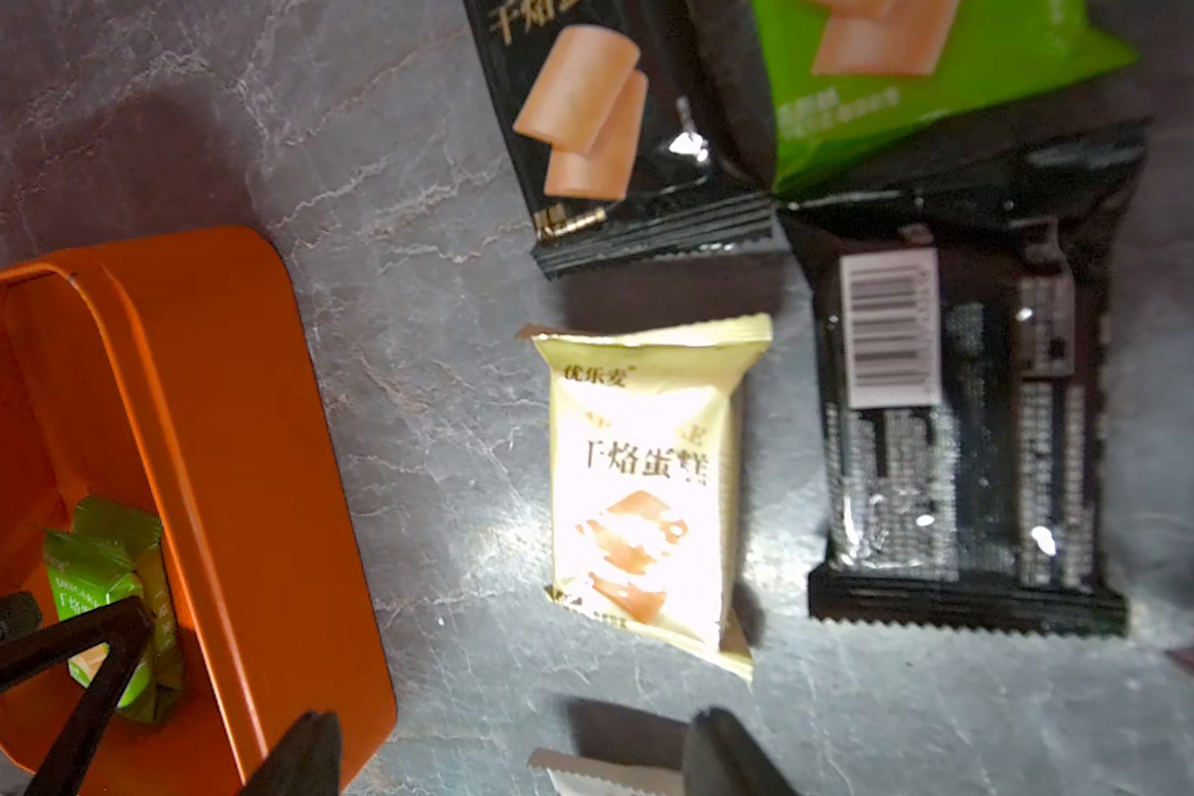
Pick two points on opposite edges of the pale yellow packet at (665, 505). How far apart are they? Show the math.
Real span ~ 7.0 cm
Opposite edges: (652, 330), (675, 640)
Span in pixels = sqrt((675 - 652)**2 + (640 - 330)**2) = 311 px
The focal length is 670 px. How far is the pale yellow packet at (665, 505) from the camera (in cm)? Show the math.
Distance from the camera = focal length * real span / span in pixels = 670 * 7.0 / 311 = 15.1 cm
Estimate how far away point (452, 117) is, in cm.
17.0
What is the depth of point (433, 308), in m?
0.189
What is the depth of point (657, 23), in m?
0.126
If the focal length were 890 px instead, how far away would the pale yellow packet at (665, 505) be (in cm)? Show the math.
Distance from the camera = focal length * real span / span in pixels = 890 * 7.0 / 311 = 20.0 cm
